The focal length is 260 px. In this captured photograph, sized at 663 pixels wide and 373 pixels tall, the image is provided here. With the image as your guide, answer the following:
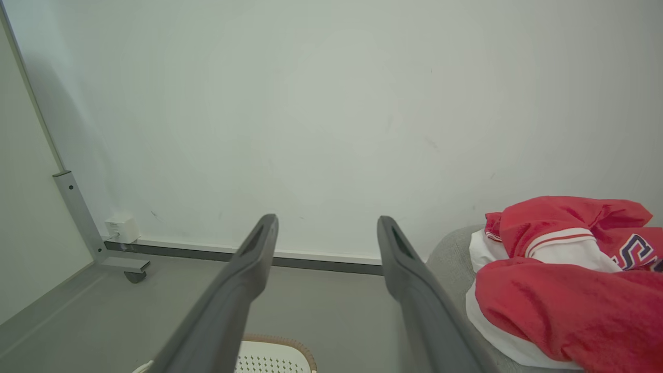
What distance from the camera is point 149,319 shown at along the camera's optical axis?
698mm

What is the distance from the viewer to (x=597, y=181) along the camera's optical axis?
1.923 ft

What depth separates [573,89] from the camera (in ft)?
1.70

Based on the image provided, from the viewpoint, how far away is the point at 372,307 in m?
0.72

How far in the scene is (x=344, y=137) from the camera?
25.81 inches

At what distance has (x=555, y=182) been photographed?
609mm

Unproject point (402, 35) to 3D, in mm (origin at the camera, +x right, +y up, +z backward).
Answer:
(155, 372, -538)

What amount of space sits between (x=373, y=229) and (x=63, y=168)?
3.042 feet

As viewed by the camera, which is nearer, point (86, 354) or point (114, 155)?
point (86, 354)

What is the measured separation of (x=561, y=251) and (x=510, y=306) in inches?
3.31

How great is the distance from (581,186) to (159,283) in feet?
4.11

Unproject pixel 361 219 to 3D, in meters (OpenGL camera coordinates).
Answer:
(0.091, -0.037, -0.753)

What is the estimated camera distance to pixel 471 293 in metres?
0.32

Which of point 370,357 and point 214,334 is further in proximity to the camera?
point 370,357

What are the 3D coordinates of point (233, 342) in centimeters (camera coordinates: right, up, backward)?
(-2.7, -3.7, -6.9)

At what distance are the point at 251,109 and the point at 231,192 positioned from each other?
266 mm

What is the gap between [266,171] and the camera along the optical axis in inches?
29.08

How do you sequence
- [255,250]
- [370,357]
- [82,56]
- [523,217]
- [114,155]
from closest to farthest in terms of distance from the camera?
[255,250] → [523,217] → [370,357] → [82,56] → [114,155]

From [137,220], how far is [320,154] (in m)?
0.75

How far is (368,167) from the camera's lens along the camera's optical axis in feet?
2.23

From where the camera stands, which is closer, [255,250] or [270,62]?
[255,250]

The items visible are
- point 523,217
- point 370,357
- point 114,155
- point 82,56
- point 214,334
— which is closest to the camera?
point 214,334

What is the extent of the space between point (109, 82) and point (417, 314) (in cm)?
99.6
